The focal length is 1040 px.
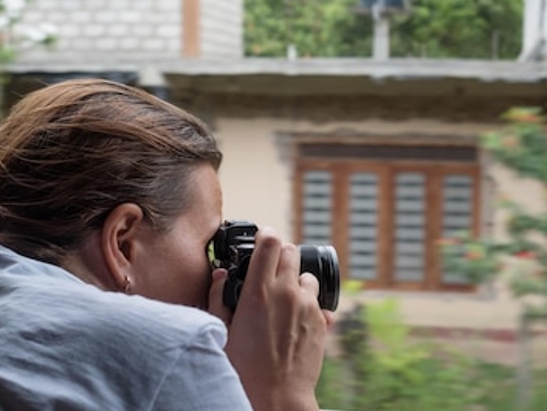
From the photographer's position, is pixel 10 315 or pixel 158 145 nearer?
pixel 10 315

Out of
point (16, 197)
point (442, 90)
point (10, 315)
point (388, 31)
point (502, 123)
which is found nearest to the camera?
point (10, 315)

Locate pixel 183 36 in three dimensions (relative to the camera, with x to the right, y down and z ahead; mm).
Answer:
(-450, -849, 5275)

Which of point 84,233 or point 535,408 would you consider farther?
point 535,408

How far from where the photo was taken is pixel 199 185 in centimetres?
97

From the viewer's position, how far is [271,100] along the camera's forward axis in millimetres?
4838

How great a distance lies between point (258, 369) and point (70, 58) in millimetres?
4023

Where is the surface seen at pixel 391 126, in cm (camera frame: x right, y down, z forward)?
(54, -36, 476)

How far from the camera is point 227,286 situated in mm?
980

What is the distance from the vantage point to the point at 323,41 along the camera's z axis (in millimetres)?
6194

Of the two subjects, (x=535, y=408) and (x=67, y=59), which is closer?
(x=535, y=408)

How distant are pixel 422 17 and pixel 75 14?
7.37 ft

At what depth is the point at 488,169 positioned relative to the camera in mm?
3737

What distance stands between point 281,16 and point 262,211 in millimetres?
2489

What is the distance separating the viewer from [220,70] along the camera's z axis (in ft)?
15.4

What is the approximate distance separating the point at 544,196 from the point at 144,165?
2.29m

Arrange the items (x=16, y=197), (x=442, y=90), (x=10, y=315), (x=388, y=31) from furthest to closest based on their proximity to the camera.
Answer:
(x=388, y=31), (x=442, y=90), (x=16, y=197), (x=10, y=315)

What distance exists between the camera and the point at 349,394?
2599 millimetres

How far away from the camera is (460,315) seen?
3.39 meters

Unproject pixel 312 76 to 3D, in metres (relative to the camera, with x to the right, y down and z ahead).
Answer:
(0.18, -0.58, 4.71)

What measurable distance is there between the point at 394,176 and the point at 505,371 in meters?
1.97

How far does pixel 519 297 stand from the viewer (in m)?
2.99

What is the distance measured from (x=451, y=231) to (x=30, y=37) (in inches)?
75.0
